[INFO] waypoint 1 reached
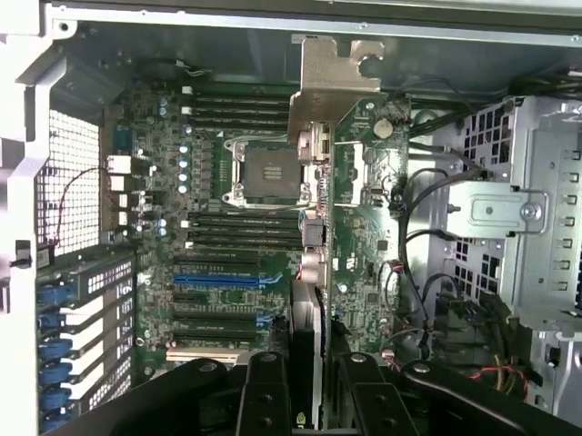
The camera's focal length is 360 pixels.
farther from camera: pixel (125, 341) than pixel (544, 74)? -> yes
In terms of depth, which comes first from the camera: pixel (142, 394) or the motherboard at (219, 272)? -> pixel (142, 394)
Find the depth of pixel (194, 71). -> 34.4 cm
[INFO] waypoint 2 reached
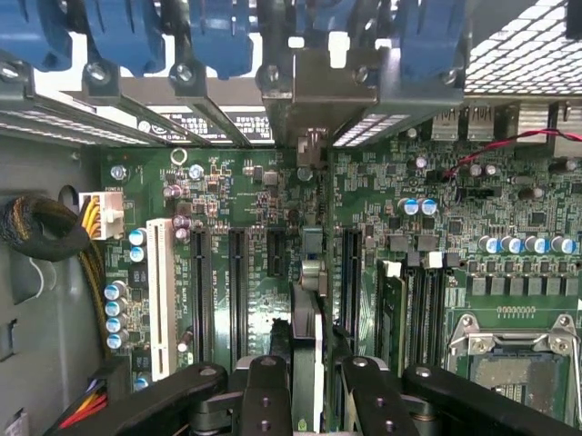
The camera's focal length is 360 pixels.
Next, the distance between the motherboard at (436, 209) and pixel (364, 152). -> 5.1 cm
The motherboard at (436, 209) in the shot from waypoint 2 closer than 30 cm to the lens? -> yes
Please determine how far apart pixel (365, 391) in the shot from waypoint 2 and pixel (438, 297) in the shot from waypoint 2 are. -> 12.4 cm
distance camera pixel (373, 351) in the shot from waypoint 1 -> 39.4 cm
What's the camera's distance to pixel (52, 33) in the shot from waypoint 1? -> 22.2 cm
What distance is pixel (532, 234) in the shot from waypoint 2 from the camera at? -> 19.7 cm
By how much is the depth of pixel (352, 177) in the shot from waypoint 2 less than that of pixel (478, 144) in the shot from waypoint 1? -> 16.3 cm
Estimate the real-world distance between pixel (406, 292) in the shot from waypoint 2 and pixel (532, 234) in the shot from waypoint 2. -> 7.8 cm
